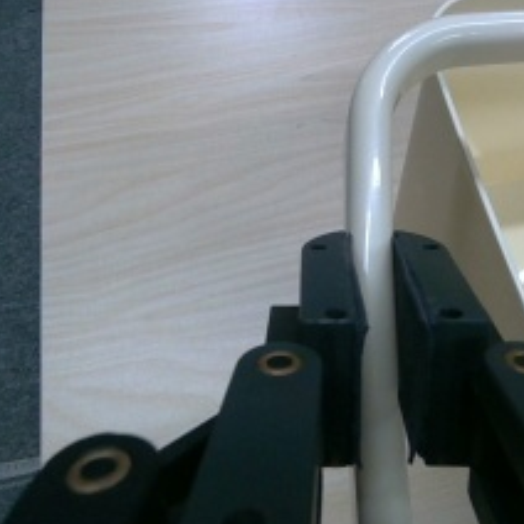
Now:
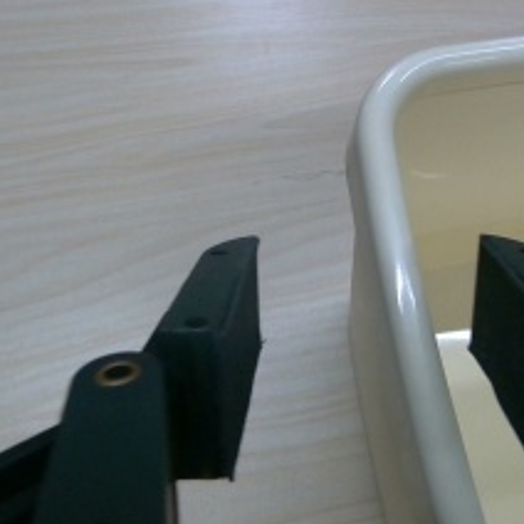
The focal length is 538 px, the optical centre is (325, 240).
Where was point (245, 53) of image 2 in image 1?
[282, 17]
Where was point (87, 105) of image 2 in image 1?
[145, 62]
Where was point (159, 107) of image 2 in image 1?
[209, 64]
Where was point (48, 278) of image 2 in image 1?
[125, 207]
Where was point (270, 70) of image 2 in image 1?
[305, 31]
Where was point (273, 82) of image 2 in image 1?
[308, 41]
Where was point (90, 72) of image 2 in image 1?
[145, 35]
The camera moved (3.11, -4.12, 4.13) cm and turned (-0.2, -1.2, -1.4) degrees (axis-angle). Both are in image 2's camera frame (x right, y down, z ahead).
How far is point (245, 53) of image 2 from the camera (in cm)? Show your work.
Match in image 1: (282, 17)
Lens distortion: small
Corrected for the turn = (282, 17) rotated by (0.2, 1.2, 1.4) degrees = (299, 14)
Parallax in x = 299 - 245 = 54 px
Pixels from centre = 299 - 325 = -26 px
Depth = (focal length × move right - pixels from centre × move ahead) / parallax = (538 × 3.11 - (-26) × 4.13) / 54 = (1673.18 - (-107.38)) / 54 = 1780.56 / 54 = 33.0 cm
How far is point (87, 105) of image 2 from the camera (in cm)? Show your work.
Match in image 1: (145, 62)
Lens distortion: small
Corrected for the turn = (145, 62) rotated by (0.2, 1.2, 1.4) degrees = (162, 57)
Parallax in x = 162 - 87 = 75 px
Pixels from centre = 162 - 325 = -163 px
Depth = (focal length × move right - pixels from centre × move ahead) / parallax = (538 × 3.11 - (-163) × 4.13) / 75 = (1673.18 - (-673.19)) / 75 = 2346.37 / 75 = 31.3 cm
